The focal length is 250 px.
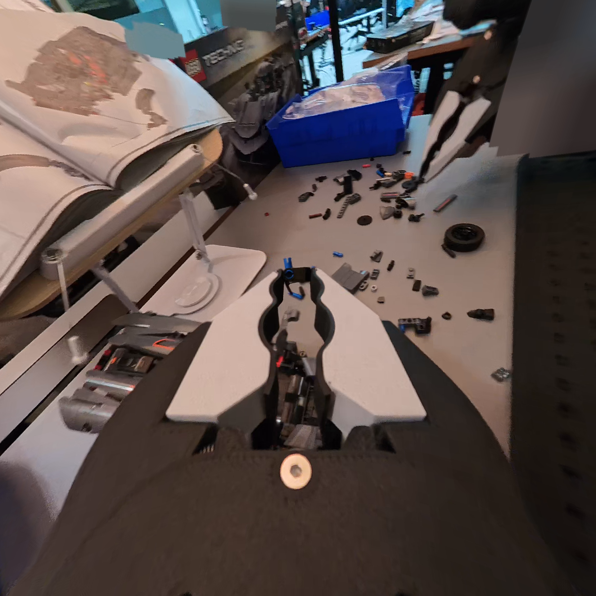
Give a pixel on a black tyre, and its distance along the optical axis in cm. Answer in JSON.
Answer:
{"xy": [464, 237], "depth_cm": 32.2}

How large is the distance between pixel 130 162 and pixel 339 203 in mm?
331

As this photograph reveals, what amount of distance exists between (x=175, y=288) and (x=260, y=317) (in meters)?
0.384

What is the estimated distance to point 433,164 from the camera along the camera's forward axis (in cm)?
34.0

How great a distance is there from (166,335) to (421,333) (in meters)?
0.267

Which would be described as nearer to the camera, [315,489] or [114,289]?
[315,489]

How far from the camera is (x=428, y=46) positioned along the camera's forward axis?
3.960ft

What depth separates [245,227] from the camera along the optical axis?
0.504m

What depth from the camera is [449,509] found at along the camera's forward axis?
0.145ft

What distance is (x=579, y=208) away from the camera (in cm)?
29.2

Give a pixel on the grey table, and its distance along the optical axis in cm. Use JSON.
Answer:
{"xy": [290, 232], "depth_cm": 45.1}

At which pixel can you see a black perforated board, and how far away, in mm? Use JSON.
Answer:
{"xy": [554, 322], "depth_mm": 221}

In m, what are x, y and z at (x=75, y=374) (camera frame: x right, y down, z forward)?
(-0.329, 0.114, 0.370)

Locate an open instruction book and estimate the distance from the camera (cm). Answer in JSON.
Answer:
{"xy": [80, 113], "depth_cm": 24.4}

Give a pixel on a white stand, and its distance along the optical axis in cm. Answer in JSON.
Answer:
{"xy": [206, 283], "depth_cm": 40.1}

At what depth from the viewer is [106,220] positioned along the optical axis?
0.757 ft

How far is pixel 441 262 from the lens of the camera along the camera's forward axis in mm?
320

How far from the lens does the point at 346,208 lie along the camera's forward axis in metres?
0.452

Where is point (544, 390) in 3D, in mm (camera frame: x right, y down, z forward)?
(191, 71, 194)

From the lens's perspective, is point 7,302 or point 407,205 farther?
point 407,205

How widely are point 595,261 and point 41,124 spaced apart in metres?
0.538

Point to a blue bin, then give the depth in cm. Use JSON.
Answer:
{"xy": [341, 129], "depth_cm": 51.5}
